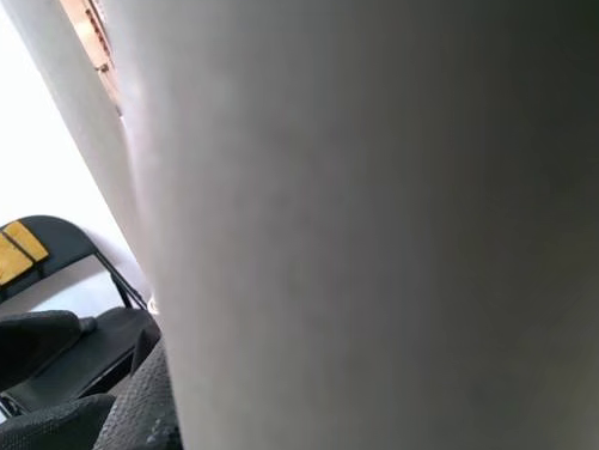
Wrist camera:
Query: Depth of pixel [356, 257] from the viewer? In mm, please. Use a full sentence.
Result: As far as I can tell, pixel [356, 257] is 44 mm from the camera.
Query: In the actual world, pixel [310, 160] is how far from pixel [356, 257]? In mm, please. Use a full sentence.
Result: Measured in 3D, the distance from pixel [310, 160] to pixel [356, 257] is 10 mm.
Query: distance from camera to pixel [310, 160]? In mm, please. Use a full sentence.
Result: Pixel [310, 160] appears at a camera distance of 42 mm.
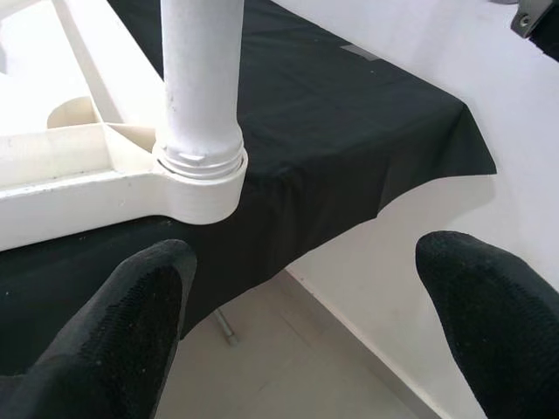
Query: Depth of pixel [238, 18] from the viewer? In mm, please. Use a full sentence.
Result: As far as I can tell, pixel [238, 18] is 189 mm from the camera.
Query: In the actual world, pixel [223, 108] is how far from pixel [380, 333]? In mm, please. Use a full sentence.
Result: Measured in 3D, the distance from pixel [223, 108] to pixel [380, 333] is 790 mm.
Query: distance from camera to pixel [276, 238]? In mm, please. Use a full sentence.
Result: Pixel [276, 238] appears at a camera distance of 338 mm.
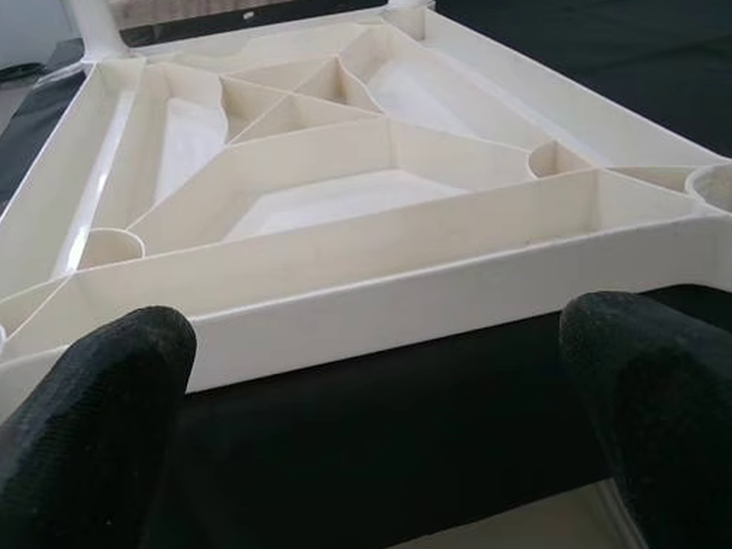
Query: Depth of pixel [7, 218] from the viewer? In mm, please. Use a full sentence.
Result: As far as I can tell, pixel [7, 218] is 295 mm from the camera.
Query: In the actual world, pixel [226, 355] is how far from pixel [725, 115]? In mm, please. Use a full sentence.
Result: Measured in 3D, the distance from pixel [226, 355] to pixel [725, 115] is 370 mm.
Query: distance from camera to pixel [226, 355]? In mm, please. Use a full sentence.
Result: Pixel [226, 355] appears at a camera distance of 234 mm.
